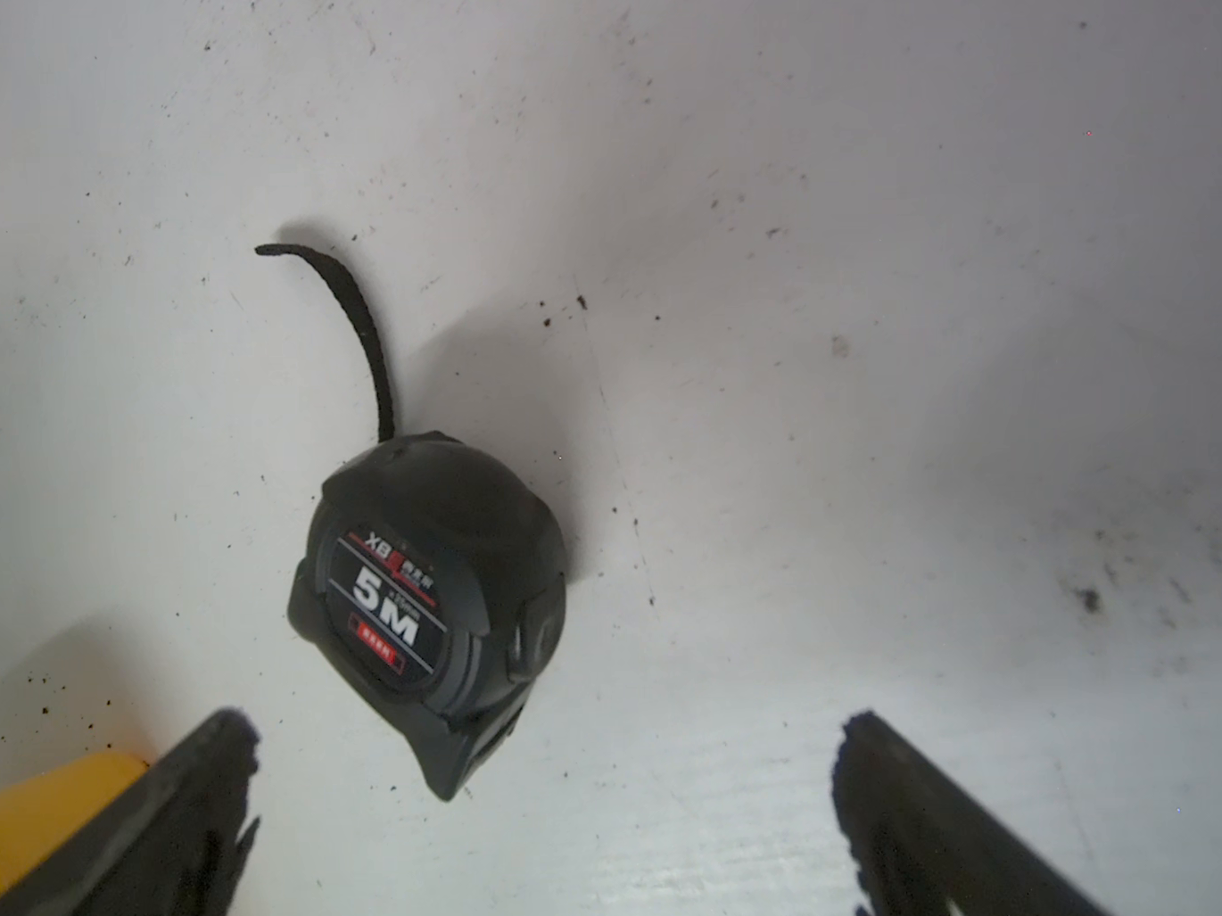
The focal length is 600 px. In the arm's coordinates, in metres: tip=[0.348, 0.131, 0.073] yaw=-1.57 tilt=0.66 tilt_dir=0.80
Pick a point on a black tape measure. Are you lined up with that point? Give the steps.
Black tape measure: pixel (427, 601)
Spot straight below the gripper: (661, 609)
Gap right in the picture: about -0.044 m
Gap up in the picture: about 0.006 m
Picture right, in the arm's axes = (cos(yaw), sin(yaw)) = (cos(-1.57), sin(-1.57)) = (0.001, -1.000)
Picture up, in the arm's axes = (-sin(yaw), cos(yaw)) = (1.000, 0.001)
Move = gap right * picture right + gap up * picture up = -0.044 * (0.001, -1.000) + 0.006 * (1.000, 0.001) = (0.006, 0.044) m
Goal = tip + move = (0.348, 0.131) + (0.006, 0.044) = (0.354, 0.175) m
Length of the move = sqrt(0.006^2 + 0.044^2) = 0.044 m
Lined up (within 0.02 m)? 0.044 >= 0.02, so no
